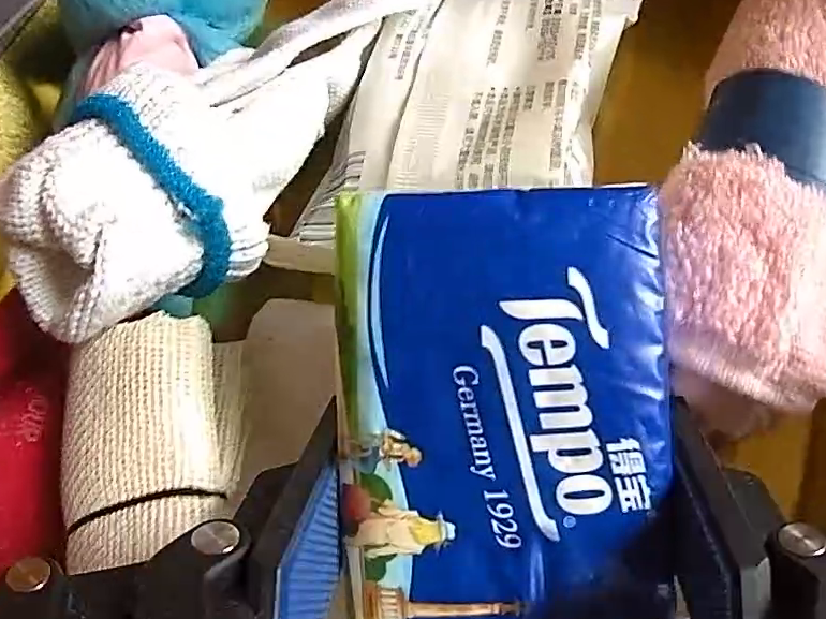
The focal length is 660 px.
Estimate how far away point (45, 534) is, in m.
0.11
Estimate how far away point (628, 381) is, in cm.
9.6
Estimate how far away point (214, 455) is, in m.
0.10
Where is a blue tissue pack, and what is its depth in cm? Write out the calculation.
Pixel: (511, 398)
Edge pixels: (346, 421), (675, 409)
Size in pixels = √((675 − 346)² + (421 − 409)²) = 329 px
True size ≈ 5.0 cm
Distance from the camera = focal length × true size ÷ size in pixels = 660 × 5.0 ÷ 329 = 10.0 cm
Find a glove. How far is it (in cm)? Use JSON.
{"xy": [146, 194], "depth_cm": 11.2}
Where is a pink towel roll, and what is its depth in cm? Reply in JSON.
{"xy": [779, 216], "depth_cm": 11.8}
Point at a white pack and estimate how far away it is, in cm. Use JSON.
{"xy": [489, 98], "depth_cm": 15.2}
